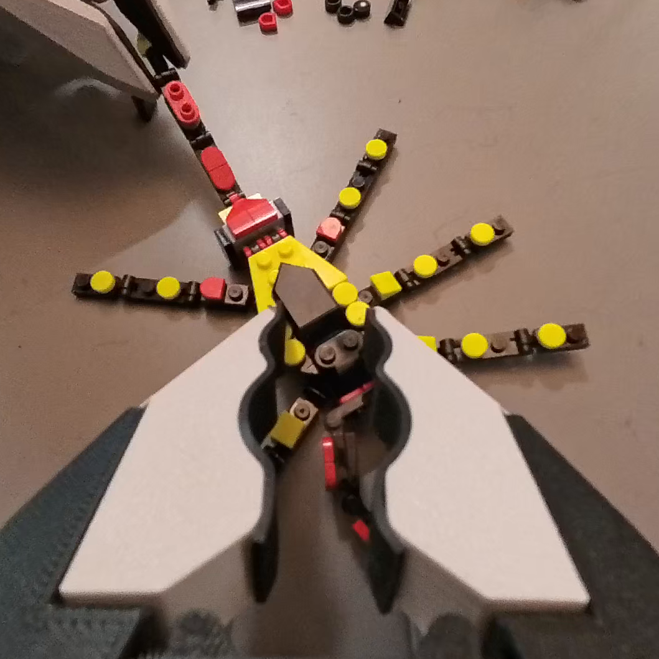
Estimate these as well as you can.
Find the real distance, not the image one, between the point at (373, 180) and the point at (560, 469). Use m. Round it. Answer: About 0.14 m.
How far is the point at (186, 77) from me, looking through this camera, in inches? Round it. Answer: About 9 in.
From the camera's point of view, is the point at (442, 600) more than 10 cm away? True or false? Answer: False.
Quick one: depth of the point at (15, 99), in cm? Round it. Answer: About 22 cm.
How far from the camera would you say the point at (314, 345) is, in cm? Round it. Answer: About 16 cm.
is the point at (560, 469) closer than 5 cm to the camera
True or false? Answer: False.
